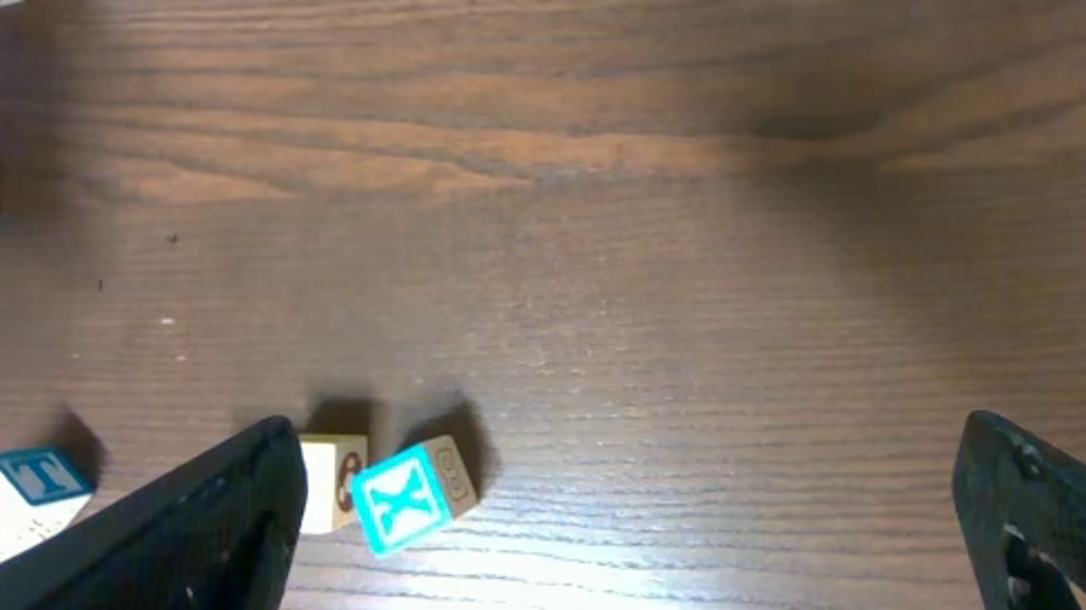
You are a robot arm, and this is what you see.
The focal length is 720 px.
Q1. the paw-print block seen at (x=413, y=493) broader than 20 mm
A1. Yes

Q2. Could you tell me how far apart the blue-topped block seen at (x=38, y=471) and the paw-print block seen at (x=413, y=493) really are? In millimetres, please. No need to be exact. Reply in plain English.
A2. The actual distance between the blue-topped block seen at (x=38, y=471) and the paw-print block seen at (x=413, y=493) is close to 164 mm.

